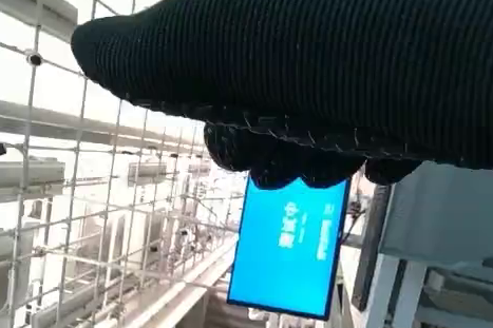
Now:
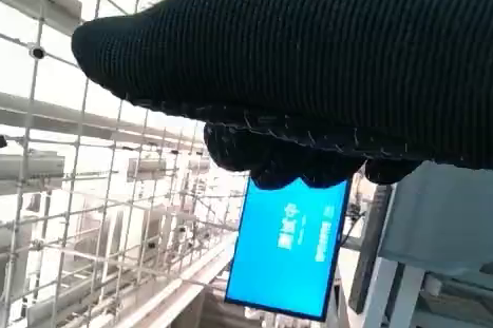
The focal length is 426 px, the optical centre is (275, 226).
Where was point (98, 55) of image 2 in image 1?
on the gripper
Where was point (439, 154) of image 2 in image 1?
on the gripper
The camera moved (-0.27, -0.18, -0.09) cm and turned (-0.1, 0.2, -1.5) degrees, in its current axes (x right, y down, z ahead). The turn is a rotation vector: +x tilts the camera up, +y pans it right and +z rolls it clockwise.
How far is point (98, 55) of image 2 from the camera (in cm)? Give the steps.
Match in image 1: it moves with the camera, so can't triangulate
Depth ≈ 7.6 cm
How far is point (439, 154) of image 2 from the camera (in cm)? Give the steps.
Match in image 1: it moves with the camera, so can't triangulate
Depth ≈ 6.3 cm
